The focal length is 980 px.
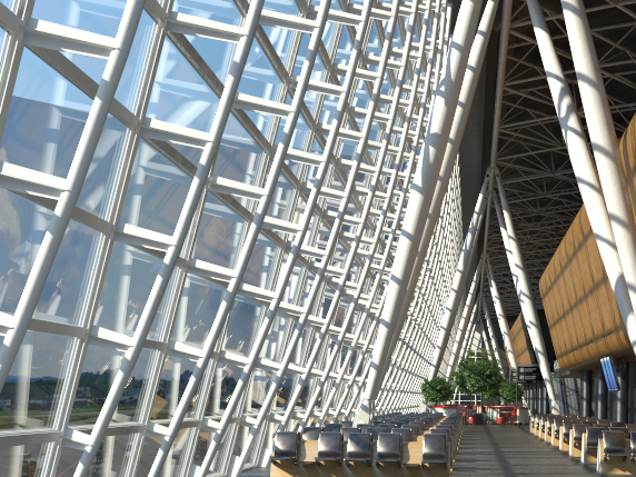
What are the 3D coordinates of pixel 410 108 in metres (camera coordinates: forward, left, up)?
(23.97, -2.18, 2.99)

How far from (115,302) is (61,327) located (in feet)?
4.79

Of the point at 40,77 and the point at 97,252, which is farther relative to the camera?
the point at 97,252

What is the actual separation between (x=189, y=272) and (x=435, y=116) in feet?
41.8

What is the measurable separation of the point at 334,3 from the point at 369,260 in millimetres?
7132

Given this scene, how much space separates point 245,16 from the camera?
13351 millimetres

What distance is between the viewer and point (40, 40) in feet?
25.7

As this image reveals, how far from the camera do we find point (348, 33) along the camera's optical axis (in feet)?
65.4

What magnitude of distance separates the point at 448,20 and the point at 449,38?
109 inches

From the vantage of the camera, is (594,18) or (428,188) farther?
(594,18)

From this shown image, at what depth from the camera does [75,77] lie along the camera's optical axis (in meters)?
8.86

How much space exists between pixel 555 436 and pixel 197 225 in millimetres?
21454

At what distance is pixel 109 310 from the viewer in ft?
35.7

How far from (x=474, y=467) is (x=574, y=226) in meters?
16.5

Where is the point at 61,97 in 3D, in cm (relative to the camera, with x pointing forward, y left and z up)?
(885, 224, 121)

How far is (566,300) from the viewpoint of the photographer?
42.4 metres

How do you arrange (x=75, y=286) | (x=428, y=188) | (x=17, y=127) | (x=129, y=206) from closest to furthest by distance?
(x=17, y=127) → (x=75, y=286) → (x=129, y=206) → (x=428, y=188)

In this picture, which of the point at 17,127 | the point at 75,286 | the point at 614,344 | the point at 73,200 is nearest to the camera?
the point at 73,200

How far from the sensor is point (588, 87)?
2385 cm

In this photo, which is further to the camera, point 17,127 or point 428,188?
point 428,188

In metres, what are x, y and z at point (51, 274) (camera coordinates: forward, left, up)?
(9.31, 2.52, -0.34)

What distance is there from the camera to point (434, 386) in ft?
181

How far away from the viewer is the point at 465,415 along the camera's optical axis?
57655mm
